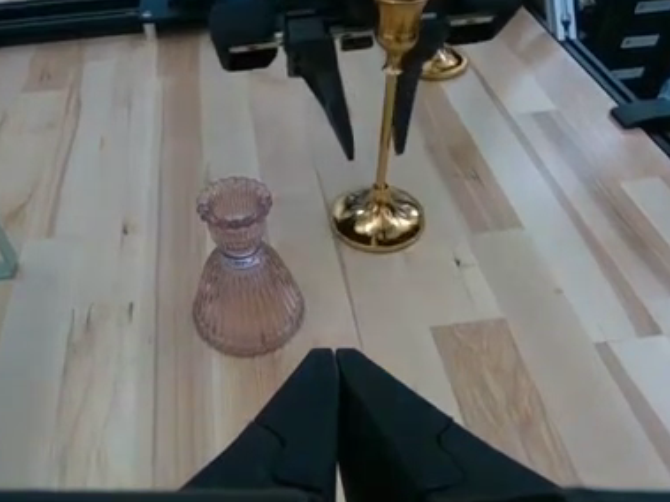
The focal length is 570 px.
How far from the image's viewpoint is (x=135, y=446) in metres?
0.291

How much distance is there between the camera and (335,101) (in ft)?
1.149

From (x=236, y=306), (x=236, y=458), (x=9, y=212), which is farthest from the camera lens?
(x=9, y=212)

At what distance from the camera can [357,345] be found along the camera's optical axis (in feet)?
1.120

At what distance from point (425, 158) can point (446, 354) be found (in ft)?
0.629

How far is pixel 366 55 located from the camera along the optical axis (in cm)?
59.8

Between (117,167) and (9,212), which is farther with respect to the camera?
(117,167)

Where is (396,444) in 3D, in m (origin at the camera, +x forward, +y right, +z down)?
(0.068, 0.007, 0.023)

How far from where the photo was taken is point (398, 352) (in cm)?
33.9

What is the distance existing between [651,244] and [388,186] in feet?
0.598

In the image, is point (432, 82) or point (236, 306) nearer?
point (236, 306)

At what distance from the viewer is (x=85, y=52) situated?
0.606 meters

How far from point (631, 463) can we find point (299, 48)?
28.4cm

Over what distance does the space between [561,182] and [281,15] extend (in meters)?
0.246

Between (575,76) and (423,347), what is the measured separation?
0.359 m

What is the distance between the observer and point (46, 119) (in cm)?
51.4

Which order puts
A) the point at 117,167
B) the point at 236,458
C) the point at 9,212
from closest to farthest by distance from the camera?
the point at 236,458, the point at 9,212, the point at 117,167

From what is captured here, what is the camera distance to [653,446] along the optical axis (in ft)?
0.990

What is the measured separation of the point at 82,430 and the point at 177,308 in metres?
0.094

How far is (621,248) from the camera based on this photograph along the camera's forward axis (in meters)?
0.404

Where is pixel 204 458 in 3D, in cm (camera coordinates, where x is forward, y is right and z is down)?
(28.8, -6.8, 10.8)

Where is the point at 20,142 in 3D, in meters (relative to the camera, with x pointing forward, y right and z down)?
(0.488, -0.279, -0.097)
